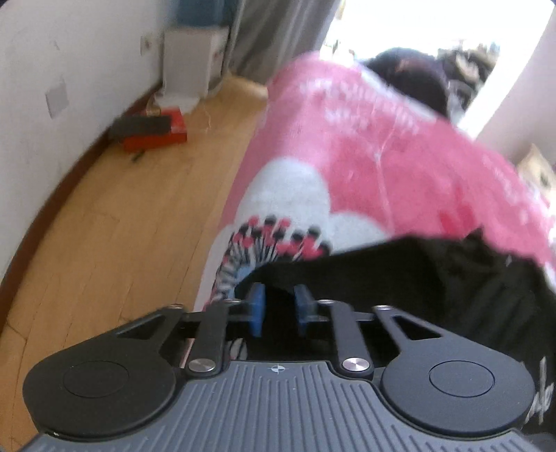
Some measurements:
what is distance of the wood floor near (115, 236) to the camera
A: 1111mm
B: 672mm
B
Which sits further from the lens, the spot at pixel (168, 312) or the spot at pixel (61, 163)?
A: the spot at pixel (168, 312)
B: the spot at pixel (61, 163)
B
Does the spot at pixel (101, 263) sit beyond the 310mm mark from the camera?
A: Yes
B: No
A
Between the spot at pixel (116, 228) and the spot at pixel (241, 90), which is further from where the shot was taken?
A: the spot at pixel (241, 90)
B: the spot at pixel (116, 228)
A
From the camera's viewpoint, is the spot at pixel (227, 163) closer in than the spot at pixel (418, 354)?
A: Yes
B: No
B
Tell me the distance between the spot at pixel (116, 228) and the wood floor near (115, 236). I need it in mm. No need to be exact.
32mm
